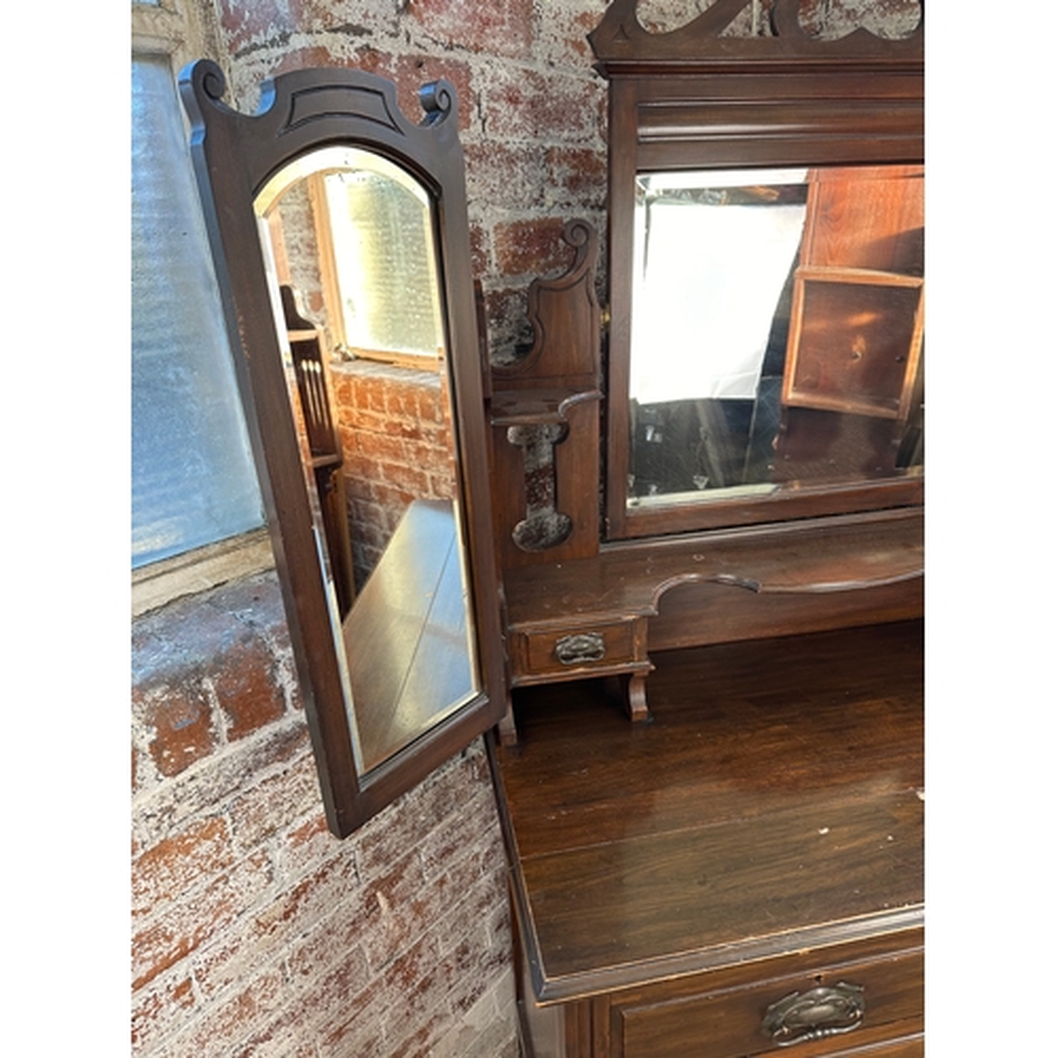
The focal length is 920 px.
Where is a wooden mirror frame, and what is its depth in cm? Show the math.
Location: (269, 411)
Edge pixels: (301, 75), (396, 792)
Size in pixels = sqrt((396 - 301)^2 + (792 - 75)^2) = 723 px
Physical size: about 64.5 cm
Distance = focal length * physical size / size in pixels = 920 * 64.5 / 723 = 82.1 cm
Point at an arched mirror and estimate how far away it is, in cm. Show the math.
Location: (360, 413)
Edge pixels: (316, 70), (411, 781)
Size in pixels = sqrt((411 - 316)^2 + (781 - 70)^2) = 717 px
Physical size: about 69.8 cm
Distance = focal length * physical size / size in pixels = 920 * 69.8 / 717 = 89.6 cm
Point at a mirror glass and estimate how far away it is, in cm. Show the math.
Location: (373, 434)
Edge pixels: (335, 151), (415, 739)
Size in pixels = sqrt((415 - 335)^2 + (739 - 151)^2) = 593 px
Physical size: about 59.2 cm
Distance = focal length * physical size / size in pixels = 920 * 59.2 / 593 = 91.8 cm
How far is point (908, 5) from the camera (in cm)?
126.5
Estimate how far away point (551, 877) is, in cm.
101.8
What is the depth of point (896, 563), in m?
1.277
